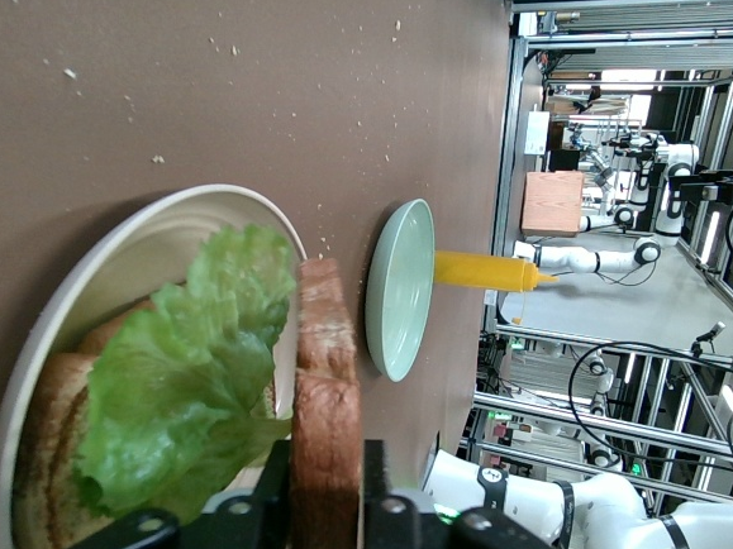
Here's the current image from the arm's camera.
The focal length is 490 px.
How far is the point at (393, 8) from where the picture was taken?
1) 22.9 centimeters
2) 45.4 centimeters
2
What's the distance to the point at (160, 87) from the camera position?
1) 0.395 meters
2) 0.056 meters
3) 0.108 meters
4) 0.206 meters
4
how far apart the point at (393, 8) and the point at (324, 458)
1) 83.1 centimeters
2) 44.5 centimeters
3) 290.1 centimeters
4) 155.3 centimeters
2
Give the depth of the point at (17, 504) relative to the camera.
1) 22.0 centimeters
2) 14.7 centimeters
2
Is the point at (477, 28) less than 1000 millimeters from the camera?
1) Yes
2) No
1
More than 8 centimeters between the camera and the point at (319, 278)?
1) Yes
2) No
1
